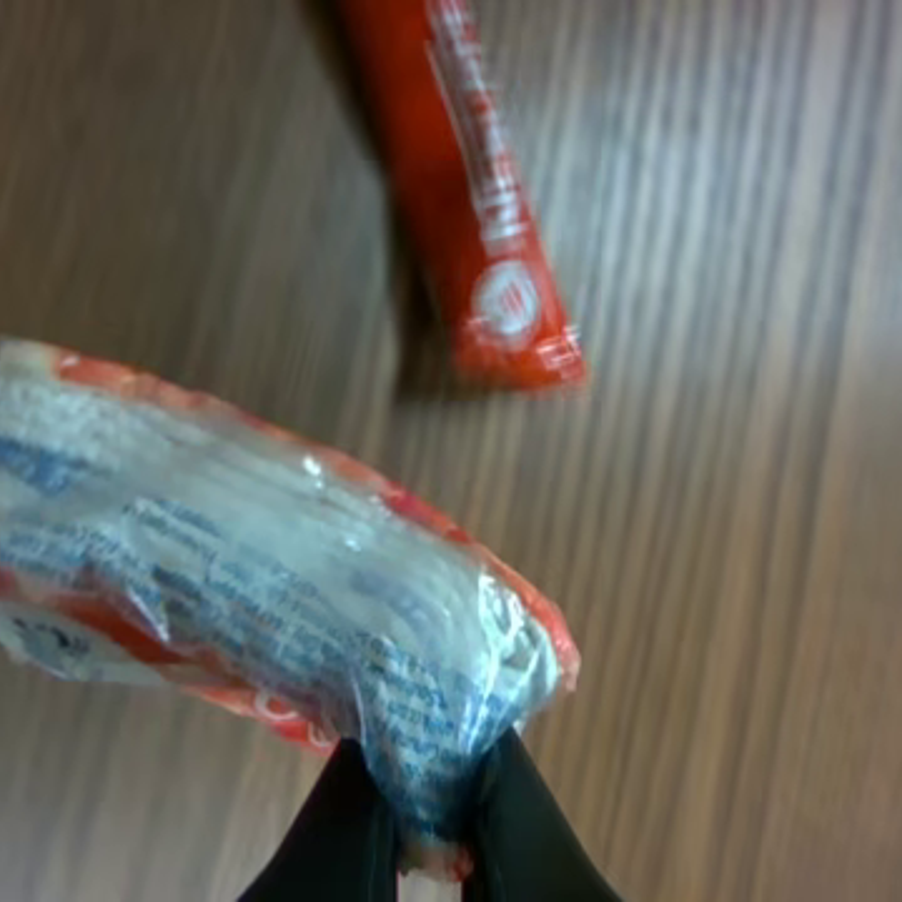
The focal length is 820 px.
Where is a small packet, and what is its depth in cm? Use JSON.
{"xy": [171, 547], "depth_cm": 8.3}
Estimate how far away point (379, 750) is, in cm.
7.6
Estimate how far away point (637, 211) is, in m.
0.199
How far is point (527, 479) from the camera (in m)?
0.188
